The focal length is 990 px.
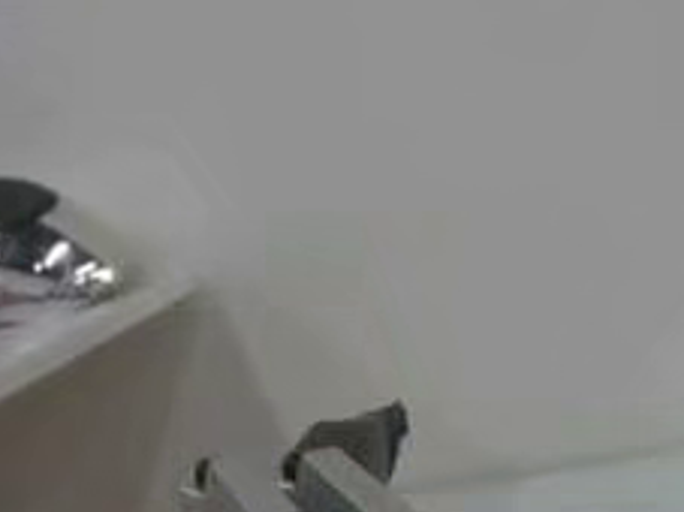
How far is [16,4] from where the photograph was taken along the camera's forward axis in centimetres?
78.1

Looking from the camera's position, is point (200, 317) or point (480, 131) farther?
point (200, 317)

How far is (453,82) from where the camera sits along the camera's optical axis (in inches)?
27.42

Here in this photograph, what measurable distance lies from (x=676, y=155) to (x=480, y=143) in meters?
0.139

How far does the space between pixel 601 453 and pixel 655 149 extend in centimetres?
23.0

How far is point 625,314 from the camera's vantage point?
2.282 ft

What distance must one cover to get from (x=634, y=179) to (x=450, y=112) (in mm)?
139

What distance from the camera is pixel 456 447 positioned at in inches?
29.78

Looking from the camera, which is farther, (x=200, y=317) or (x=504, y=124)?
(x=200, y=317)

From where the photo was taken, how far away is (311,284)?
0.761 metres

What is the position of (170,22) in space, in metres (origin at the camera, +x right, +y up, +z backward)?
(-0.120, 0.169, -0.750)

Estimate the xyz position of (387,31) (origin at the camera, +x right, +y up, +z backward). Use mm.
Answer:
(33, 159, -703)

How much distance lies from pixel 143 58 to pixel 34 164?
0.118 metres

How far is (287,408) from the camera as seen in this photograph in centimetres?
78.8

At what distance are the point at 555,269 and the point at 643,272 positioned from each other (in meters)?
0.063

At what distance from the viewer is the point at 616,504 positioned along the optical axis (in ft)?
2.172

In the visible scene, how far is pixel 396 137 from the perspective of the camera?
71.8 centimetres

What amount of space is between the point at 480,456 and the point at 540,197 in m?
0.203

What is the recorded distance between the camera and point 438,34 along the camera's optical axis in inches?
27.28

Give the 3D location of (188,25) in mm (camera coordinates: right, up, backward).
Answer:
(-107, 167, -746)
